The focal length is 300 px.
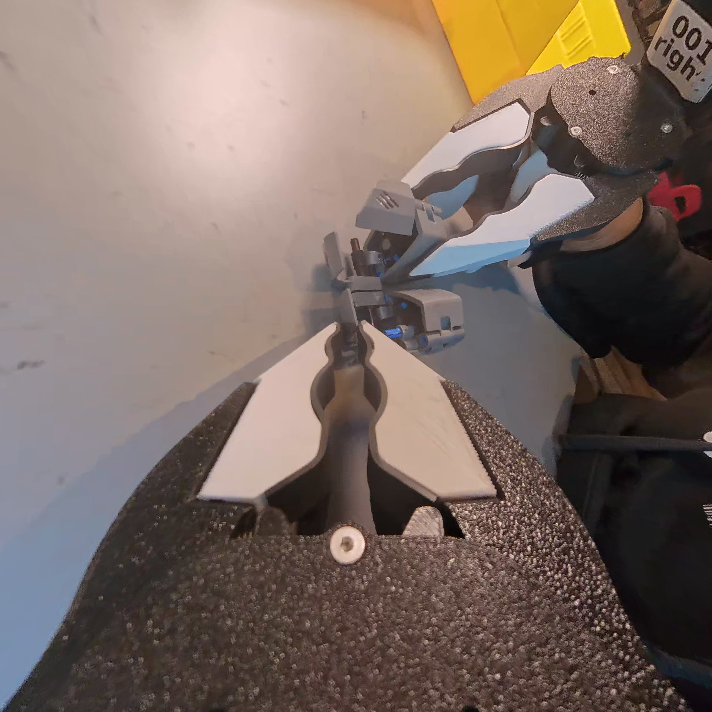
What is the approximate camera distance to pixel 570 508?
6.2 cm

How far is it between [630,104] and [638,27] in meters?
4.869

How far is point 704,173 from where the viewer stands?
85.8cm

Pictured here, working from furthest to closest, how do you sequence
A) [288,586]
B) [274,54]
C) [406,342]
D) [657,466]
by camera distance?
[657,466]
[274,54]
[406,342]
[288,586]

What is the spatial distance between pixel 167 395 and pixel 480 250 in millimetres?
163

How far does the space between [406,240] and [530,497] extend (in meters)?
0.139

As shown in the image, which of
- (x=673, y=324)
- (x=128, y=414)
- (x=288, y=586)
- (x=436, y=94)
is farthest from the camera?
(x=673, y=324)

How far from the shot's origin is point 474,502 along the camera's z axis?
0.063 m

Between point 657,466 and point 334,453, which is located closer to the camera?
point 334,453

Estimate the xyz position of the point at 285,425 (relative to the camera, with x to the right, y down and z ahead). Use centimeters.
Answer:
(-1.9, 1.9, 8.1)

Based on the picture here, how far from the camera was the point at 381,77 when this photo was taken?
239mm

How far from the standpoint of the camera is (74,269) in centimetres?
10.8

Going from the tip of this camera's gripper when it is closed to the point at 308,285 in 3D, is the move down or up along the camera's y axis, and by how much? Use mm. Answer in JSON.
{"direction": "up", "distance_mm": 24}

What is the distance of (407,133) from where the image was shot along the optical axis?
9.61 inches

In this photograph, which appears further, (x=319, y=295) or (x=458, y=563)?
(x=319, y=295)

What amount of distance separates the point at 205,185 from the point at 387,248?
0.095 m

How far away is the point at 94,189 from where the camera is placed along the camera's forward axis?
0.382 feet

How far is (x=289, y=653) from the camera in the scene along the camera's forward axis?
1.59 inches

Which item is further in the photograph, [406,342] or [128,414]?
[406,342]

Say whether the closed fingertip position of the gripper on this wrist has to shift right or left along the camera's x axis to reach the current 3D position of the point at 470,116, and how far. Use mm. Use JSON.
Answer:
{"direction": "right", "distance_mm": 65}

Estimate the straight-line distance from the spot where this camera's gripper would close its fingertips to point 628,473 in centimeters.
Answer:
23.9

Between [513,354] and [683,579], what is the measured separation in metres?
0.170

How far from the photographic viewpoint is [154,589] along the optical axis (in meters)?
0.047

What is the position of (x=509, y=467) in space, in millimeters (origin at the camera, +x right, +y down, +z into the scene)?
(36, 26, 70)

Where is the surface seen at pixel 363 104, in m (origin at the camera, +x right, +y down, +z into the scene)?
(0.006, -0.186, 0.220)

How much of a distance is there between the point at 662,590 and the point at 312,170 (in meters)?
0.325

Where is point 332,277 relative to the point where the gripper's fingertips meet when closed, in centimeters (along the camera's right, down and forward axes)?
(-1.3, -2.9, 1.2)
